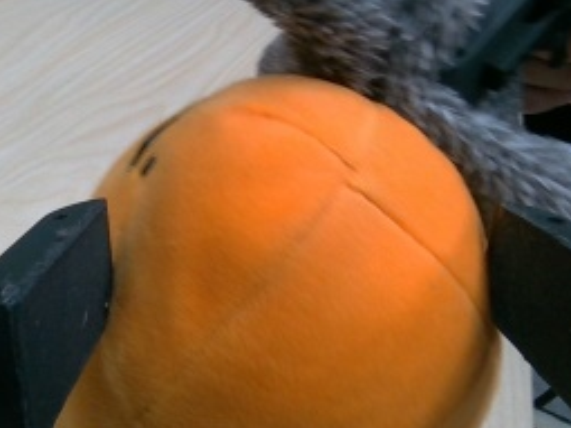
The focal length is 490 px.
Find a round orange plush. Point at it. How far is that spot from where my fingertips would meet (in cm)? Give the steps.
Where the fingertips would meet: pixel (296, 227), depth ≈ 11.4 cm
Round orange plush: pixel (298, 346), depth ≈ 9.2 cm
Forward = object depth − fingertip depth = 9.2 − 11.4 = -2.2 cm
Right of the fingertips ≈ -0.1 cm
Down from the fingertips ≈ 2.1 cm
Distance = √(forward² + right² + down²) = √((-2.2)² + (-0.1)² + 2.1²) = 3.0 cm
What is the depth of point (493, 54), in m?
0.115
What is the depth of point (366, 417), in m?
0.093
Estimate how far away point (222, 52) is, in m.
0.382
